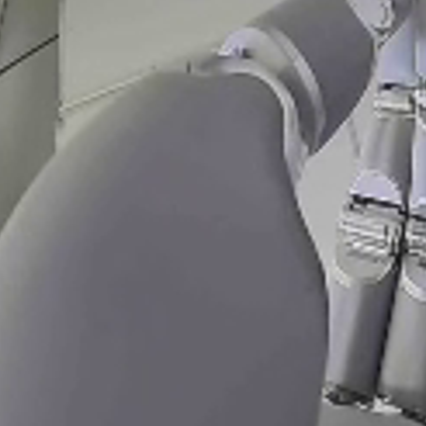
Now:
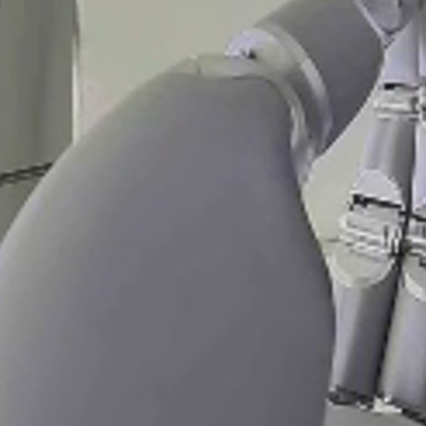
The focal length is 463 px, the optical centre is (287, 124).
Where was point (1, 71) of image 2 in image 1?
out of view
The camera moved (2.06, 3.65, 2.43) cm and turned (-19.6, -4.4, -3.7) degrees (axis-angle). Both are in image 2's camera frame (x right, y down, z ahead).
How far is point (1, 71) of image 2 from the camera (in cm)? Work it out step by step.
Match in image 1: out of view, so can't triangulate
Estimated depth: about 137.6 cm
